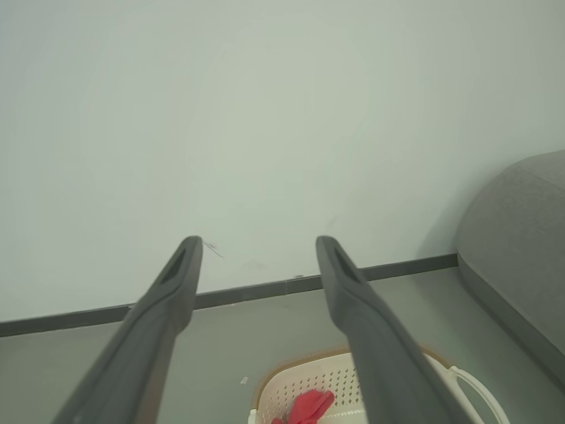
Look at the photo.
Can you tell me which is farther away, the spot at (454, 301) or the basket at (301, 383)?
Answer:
Looks like the spot at (454, 301).
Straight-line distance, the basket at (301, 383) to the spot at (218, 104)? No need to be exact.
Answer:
44 centimeters
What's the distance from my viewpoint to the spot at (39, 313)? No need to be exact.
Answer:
Around 61 centimeters.
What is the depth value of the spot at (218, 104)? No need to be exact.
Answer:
Its depth is about 45 centimeters.
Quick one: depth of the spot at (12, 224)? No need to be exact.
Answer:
Approximately 48 centimeters.
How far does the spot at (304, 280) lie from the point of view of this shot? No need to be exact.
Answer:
I'd estimate 71 centimeters.
